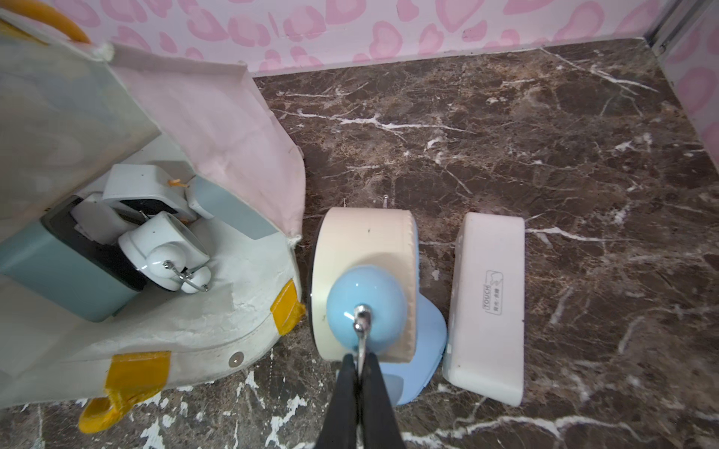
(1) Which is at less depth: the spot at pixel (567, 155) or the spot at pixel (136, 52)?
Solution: spot at pixel (136, 52)
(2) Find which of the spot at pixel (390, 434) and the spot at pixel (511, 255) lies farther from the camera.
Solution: spot at pixel (511, 255)
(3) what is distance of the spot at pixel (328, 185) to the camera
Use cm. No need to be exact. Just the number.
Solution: 35
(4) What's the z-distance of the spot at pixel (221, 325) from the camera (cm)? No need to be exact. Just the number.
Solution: 27
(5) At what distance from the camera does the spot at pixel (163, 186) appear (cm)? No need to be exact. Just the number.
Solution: 29
